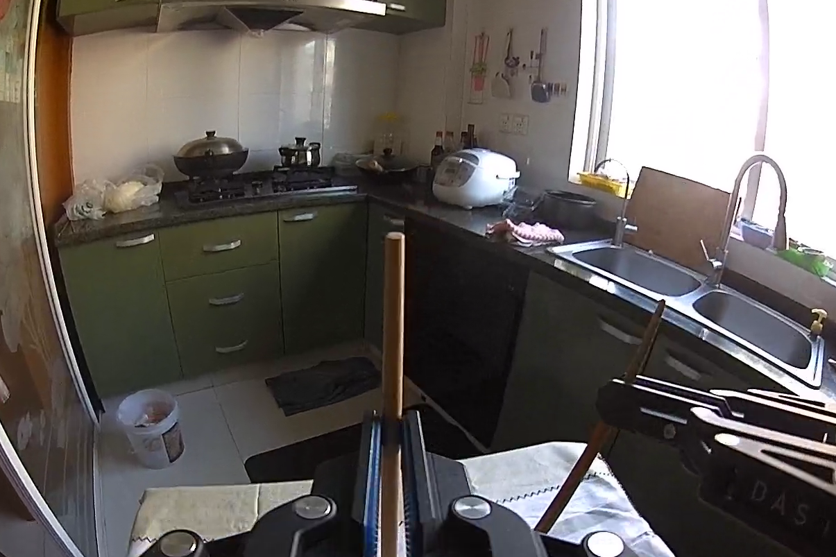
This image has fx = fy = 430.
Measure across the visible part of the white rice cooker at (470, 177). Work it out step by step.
True size ≈ 31.3 cm
Edges: (435, 168), (514, 189)
Size in the image = sqrt((514 - 435)^2 + (189 - 168)^2) = 82 px
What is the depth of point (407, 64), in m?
2.06
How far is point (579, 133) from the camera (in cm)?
145.6
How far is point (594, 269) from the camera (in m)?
1.01
